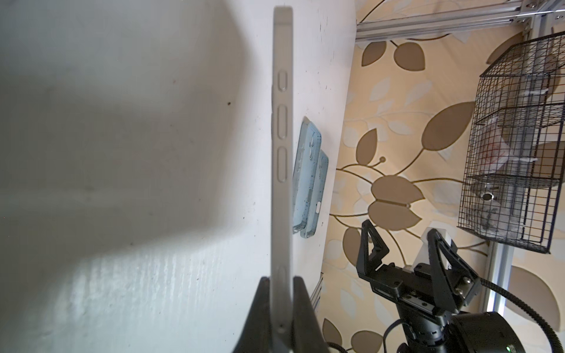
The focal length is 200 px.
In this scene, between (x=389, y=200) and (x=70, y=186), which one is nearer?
(x=70, y=186)

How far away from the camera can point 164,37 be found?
0.090 m

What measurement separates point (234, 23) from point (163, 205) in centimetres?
11.4

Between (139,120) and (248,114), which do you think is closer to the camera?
(139,120)

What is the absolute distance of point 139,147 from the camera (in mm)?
87

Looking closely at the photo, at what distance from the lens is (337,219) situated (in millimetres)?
636

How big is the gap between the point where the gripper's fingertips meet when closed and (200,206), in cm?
6.7

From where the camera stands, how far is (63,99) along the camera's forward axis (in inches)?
2.52

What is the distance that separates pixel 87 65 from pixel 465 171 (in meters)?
0.671

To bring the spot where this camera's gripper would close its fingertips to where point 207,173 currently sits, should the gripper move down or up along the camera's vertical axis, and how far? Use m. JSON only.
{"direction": "up", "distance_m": 0.052}

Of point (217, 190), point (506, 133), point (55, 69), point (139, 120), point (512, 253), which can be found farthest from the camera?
point (512, 253)

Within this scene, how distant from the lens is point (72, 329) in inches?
2.95

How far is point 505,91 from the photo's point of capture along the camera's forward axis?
452 millimetres

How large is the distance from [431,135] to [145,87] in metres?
0.670

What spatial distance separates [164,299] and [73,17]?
0.121m

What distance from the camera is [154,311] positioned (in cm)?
10.5

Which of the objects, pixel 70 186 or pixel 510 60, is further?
pixel 510 60

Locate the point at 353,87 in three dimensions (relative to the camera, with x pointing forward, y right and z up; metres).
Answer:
(0.635, 0.233, 0.268)

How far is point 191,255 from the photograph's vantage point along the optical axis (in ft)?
0.404

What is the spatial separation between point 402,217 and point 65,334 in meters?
0.656

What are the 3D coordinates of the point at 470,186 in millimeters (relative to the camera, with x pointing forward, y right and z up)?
(444, 428, -22)

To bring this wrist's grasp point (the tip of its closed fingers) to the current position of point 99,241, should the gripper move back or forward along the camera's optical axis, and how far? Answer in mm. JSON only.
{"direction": "back", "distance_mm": 17}

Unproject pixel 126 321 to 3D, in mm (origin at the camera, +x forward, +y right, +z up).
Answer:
(93, -73, -64)

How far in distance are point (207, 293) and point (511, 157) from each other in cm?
57.5

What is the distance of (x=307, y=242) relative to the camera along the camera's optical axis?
0.385 metres

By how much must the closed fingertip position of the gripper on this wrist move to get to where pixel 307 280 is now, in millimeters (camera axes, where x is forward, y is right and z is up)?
(337, 57, -164)

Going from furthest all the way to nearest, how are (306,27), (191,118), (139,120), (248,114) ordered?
(306,27)
(248,114)
(191,118)
(139,120)
